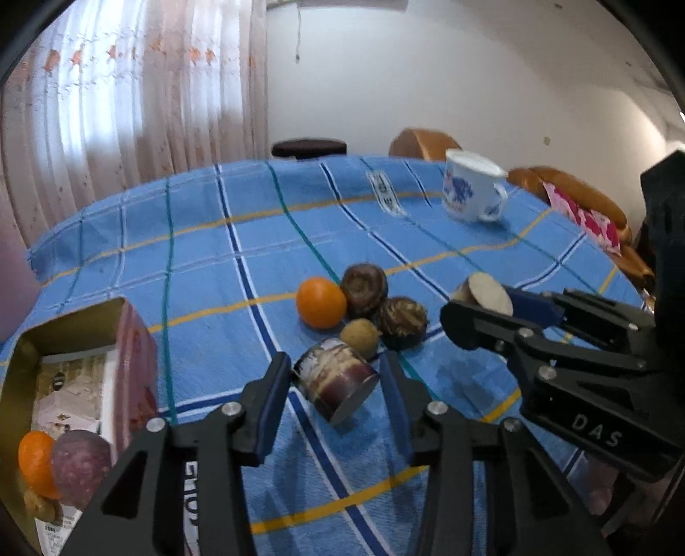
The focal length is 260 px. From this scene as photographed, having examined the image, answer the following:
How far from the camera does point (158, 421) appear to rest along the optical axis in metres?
0.06

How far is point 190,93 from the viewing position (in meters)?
1.01

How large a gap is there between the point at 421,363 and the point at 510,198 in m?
0.40

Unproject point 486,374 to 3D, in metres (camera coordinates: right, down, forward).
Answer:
(0.109, 0.059, 0.160)

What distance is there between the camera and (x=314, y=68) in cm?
170.2

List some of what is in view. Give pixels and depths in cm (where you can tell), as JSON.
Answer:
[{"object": "small tan fruit", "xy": [359, 337], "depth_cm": 16.1}, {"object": "purple fruit", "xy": [79, 466]}, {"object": "open tin box", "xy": [64, 342]}]

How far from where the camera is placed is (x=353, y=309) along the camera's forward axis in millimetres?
194

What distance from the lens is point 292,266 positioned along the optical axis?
9.73 inches

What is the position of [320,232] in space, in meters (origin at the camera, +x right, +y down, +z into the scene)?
(-0.017, -0.071, 0.302)

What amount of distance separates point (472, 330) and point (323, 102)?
8.301ft

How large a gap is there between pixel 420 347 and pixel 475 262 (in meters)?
0.15

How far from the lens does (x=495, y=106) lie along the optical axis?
5.438 ft

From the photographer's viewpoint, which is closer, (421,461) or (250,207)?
(421,461)

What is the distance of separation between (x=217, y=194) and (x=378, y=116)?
2.29 m

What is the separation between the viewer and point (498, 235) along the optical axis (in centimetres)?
34.0

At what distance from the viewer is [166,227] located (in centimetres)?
28.6

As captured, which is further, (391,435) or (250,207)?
(250,207)

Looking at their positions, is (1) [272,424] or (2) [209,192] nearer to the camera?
(1) [272,424]
